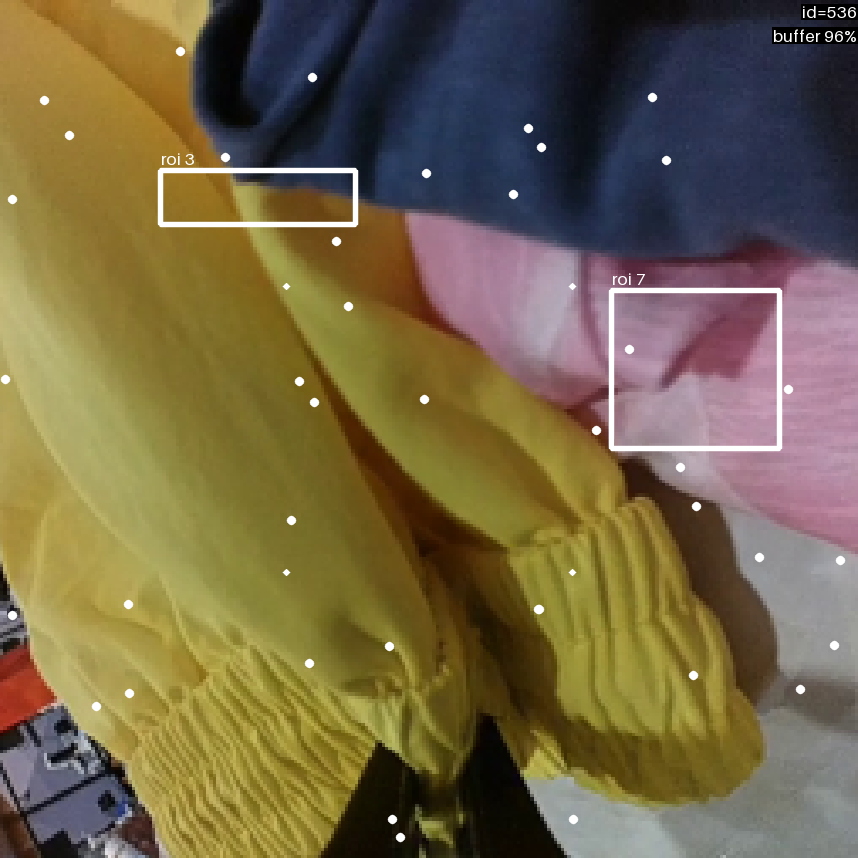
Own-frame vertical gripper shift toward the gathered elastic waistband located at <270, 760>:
Down.
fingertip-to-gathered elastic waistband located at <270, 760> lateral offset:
Left by 3.6 cm.
